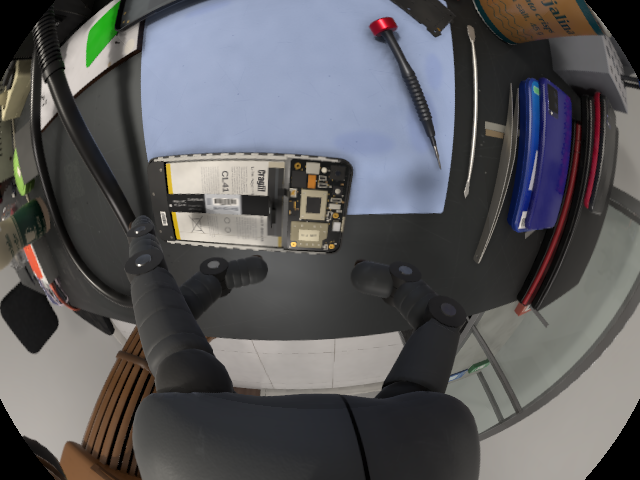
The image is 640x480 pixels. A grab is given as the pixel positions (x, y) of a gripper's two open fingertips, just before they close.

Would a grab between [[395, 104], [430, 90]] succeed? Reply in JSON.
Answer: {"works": true}

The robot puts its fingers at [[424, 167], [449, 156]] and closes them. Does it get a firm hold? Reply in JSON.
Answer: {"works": false, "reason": "slips"}

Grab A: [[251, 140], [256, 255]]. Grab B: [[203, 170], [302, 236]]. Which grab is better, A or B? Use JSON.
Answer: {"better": "A", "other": "too_narrow"}

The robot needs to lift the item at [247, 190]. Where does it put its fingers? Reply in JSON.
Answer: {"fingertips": [[238, 140], [242, 254]]}

